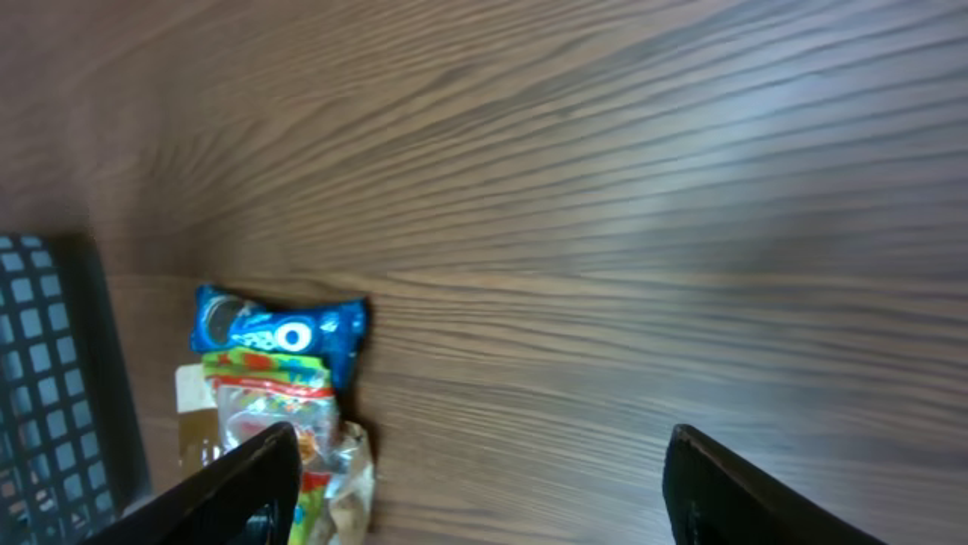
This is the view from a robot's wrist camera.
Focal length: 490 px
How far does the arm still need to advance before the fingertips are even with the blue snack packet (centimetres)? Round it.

About 22 centimetres

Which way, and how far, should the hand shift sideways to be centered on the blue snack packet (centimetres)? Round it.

Left 11 centimetres

